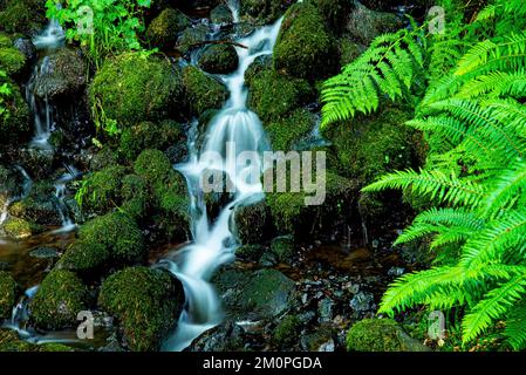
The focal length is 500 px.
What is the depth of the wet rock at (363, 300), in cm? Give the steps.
Edges: (349, 304), (374, 303)
Actual size ~ 24.6 cm
Size in pixels = sqrt((374 - 349)**2 + (304 - 303)**2) = 25 px
Distance = focal length * actual size / size in pixels = 500 * 24.6 / 25 = 492.0 cm
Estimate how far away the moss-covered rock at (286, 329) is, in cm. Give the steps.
Edges: (286, 315), (286, 347)
Actual size ~ 29.9 cm
Size in pixels = 347 - 315 = 32 px
Distance = focal length * actual size / size in pixels = 500 * 29.9 / 32 = 467.2 cm
